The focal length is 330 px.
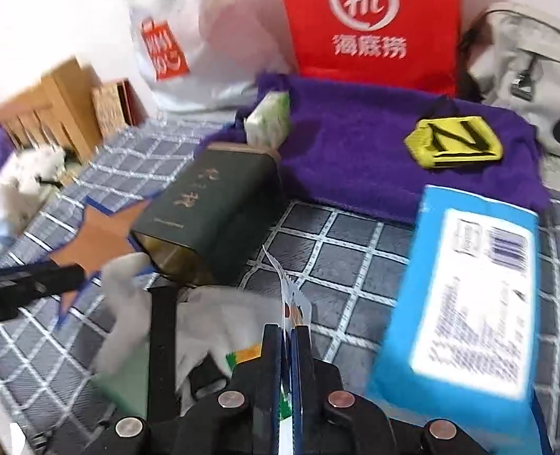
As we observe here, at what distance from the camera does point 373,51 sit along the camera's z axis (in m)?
0.370

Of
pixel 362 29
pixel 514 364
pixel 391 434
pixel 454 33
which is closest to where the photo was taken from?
pixel 391 434

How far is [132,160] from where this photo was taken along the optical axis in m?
0.447

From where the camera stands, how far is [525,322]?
13.5 centimetres

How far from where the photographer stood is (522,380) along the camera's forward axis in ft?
0.378

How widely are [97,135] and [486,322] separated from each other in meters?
1.065

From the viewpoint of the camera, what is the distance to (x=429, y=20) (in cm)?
30.3

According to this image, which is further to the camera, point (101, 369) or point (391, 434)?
point (101, 369)

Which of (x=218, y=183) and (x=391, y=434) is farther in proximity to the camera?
(x=218, y=183)

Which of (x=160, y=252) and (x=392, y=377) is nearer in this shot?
(x=392, y=377)

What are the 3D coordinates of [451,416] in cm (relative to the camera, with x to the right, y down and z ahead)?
(7.9, 8.6, 11.6)

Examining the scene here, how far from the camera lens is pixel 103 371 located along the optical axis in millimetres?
201

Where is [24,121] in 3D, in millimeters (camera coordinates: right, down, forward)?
(-1128, -494, 1060)

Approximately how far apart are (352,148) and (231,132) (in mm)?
139

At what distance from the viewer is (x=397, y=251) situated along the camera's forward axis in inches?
9.95

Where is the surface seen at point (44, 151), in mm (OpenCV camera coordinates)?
(-985, -337, 1082)

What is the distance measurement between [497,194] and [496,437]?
0.219 m

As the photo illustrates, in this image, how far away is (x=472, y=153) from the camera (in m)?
0.292

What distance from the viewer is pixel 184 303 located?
9.40 inches

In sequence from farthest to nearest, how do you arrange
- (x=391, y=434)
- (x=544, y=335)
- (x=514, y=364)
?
(x=544, y=335)
(x=514, y=364)
(x=391, y=434)

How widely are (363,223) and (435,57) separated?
248 millimetres

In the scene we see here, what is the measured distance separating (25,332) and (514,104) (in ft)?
2.046

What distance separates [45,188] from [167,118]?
0.820 m
